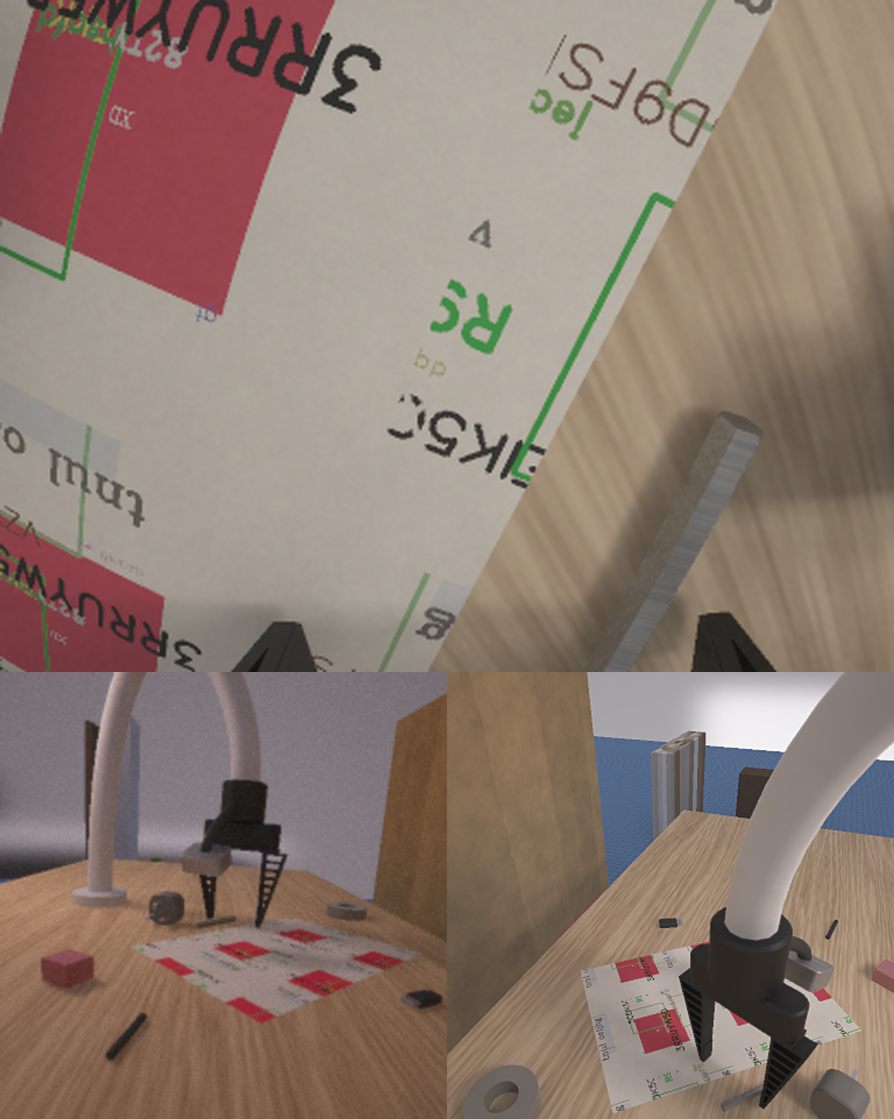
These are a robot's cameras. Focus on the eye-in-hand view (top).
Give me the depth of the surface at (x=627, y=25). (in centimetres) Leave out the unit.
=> 8.0
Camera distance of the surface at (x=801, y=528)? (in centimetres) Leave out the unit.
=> 10.0
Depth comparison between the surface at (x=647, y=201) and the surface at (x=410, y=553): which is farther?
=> surface at (x=410, y=553)
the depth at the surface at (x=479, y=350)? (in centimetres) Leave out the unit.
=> 9.6
